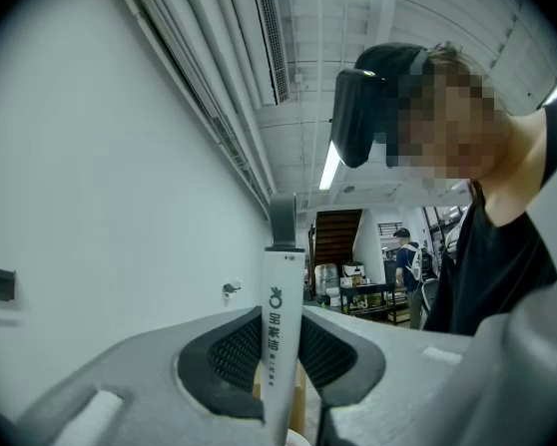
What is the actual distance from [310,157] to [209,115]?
159.8 centimetres

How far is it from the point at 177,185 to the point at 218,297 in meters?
1.126

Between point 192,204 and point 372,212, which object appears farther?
point 372,212

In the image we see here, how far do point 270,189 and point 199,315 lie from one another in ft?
7.361

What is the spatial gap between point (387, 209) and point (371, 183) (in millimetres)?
1651

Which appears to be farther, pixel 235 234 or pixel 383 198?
pixel 383 198

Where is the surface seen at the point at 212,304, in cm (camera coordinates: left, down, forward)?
(63.9, 77.7, 126.1)

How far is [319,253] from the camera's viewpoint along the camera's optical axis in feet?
14.579

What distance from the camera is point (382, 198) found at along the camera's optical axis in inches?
139.95

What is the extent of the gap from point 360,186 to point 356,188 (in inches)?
4.66

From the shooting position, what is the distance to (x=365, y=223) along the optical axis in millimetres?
3844

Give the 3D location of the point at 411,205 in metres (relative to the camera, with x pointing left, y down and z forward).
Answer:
(-3.590, -0.535, 3.284)

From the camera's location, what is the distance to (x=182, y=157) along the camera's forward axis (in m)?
1.072

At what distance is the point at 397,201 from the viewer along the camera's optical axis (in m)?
3.482

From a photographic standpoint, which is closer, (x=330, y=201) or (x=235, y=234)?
(x=235, y=234)

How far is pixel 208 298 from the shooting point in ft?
3.996

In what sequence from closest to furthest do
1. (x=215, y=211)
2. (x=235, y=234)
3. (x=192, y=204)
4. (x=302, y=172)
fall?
(x=192, y=204) → (x=215, y=211) → (x=235, y=234) → (x=302, y=172)

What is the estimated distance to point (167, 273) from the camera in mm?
833

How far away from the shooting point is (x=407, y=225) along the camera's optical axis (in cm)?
304.7

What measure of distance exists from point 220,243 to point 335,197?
2.687 m

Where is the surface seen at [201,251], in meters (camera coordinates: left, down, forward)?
(0.690, 0.253, 1.248)

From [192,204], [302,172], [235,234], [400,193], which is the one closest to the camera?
[192,204]

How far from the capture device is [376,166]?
247.0cm
